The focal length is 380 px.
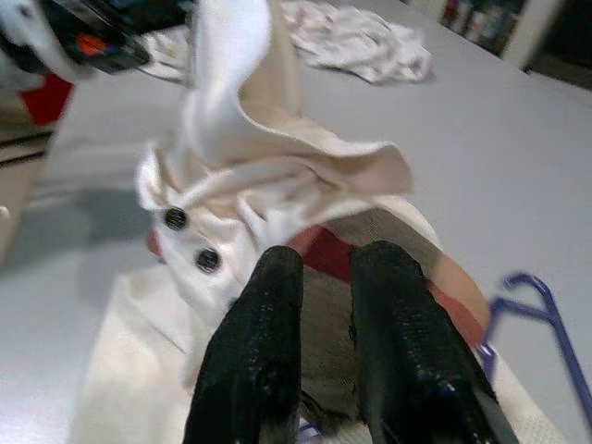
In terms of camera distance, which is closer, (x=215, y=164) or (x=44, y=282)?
(x=215, y=164)

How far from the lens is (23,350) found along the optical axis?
21.4 centimetres

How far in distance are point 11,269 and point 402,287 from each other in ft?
0.926

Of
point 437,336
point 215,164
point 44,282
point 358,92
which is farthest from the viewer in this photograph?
point 358,92

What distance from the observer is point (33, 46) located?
20.4 centimetres

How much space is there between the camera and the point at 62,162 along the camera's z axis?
1.143ft

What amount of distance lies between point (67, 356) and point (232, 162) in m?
0.149

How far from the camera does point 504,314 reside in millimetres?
264

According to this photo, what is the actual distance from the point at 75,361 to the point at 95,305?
0.037 meters

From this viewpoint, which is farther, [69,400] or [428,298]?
[69,400]

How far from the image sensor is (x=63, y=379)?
0.666ft

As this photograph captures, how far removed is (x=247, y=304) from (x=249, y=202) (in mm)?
118

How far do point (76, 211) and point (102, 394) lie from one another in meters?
0.161

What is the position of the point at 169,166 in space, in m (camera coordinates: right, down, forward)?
(-0.064, -0.027, 0.190)

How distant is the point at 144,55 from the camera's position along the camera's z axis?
220mm

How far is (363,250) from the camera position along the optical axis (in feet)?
0.325

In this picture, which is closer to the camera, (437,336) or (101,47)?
(437,336)

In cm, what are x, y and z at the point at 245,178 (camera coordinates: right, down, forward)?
(-2.4, -2.0, 18.3)

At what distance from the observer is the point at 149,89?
0.474m

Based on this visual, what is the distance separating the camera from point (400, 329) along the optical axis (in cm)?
6.4

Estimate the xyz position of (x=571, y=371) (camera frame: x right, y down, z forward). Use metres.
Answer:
(0.176, 0.098, 0.236)

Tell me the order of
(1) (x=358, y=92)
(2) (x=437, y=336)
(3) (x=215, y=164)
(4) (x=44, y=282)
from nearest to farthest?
1. (2) (x=437, y=336)
2. (3) (x=215, y=164)
3. (4) (x=44, y=282)
4. (1) (x=358, y=92)

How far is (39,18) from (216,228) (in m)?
0.146
